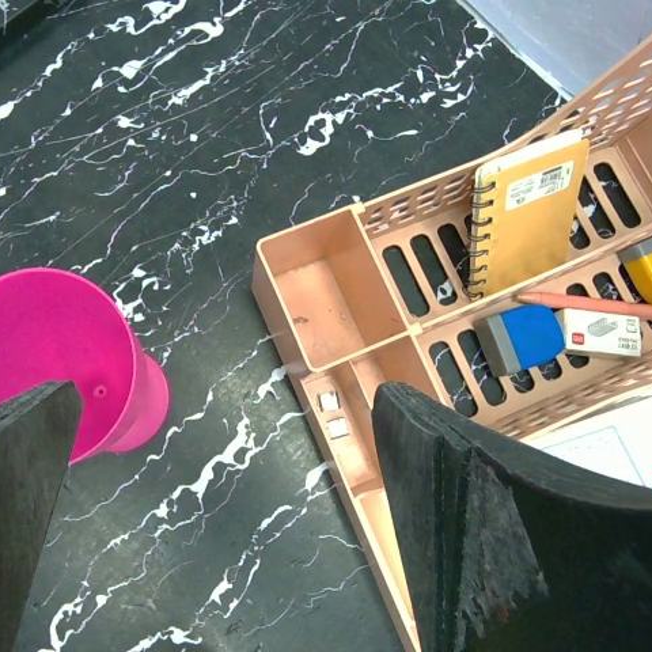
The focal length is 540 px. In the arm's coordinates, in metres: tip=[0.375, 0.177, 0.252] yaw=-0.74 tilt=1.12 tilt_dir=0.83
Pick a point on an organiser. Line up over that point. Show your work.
Organiser: pixel (361, 315)
Going straight down, the gripper lands at: (226, 434)
Offset right in the picture ≈ 0.093 m
Offset up in the picture ≈ 0.079 m
Picture right, in the arm's axes = (cos(yaw), sin(yaw)) = (cos(-0.74), sin(-0.74)) = (0.738, -0.674)
Picture up, in the arm's axes = (-sin(yaw), cos(yaw)) = (0.674, 0.738)
Move = offset right × picture right + offset up × picture up = 0.093 × (0.738, -0.674) + 0.079 × (0.674, 0.738) = (0.122, -0.004) m
Target = tip + move = (0.375, 0.177) + (0.122, -0.004) = (0.497, 0.173) m
Length of the move = √(0.122² + (-0.004)²) = 0.122 m
Lined up to begin with (within 0.02 m)? 0.122 ≥ 0.02, so no
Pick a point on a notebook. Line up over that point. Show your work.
Notebook: pixel (527, 189)
Going straight down, the gripper lands at: (226, 434)
Offset right in the picture ≈ 0.192 m
Offset up in the picture ≈ 0.150 m
Picture right, in the arm's axes = (cos(yaw), sin(yaw)) = (cos(-0.74), sin(-0.74)) = (0.738, -0.674)
Picture up, in the arm's axes = (-sin(yaw), cos(yaw)) = (0.674, 0.738)
Move = offset right × picture right + offset up × picture up = 0.192 × (0.738, -0.674) + 0.150 × (0.674, 0.738) = (0.243, -0.019) m
Target = tip + move = (0.375, 0.177) + (0.243, -0.019) = (0.618, 0.158) m
Length of the move = √(0.243² + (-0.019)²) = 0.244 m
Lined up to begin with (within 0.02 m)? 0.244 ≥ 0.02, so no
